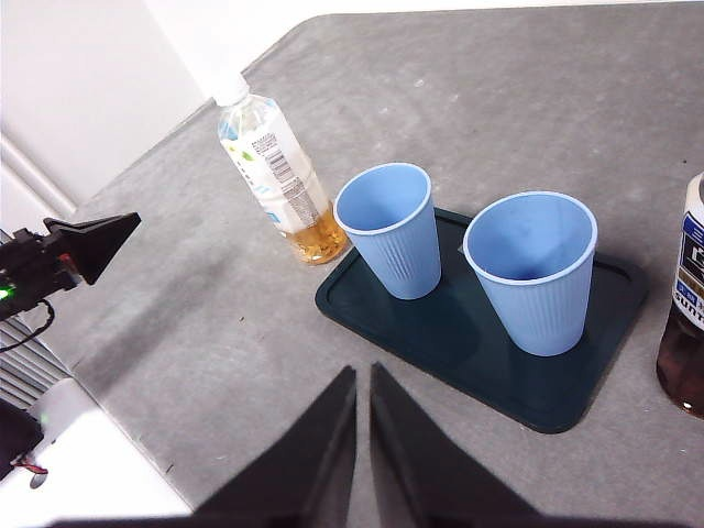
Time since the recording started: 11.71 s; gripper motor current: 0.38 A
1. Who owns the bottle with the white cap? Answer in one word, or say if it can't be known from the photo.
Unknown
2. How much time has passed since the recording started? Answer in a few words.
11.71 s
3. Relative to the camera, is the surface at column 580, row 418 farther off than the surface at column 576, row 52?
No.
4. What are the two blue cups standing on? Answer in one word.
Tray
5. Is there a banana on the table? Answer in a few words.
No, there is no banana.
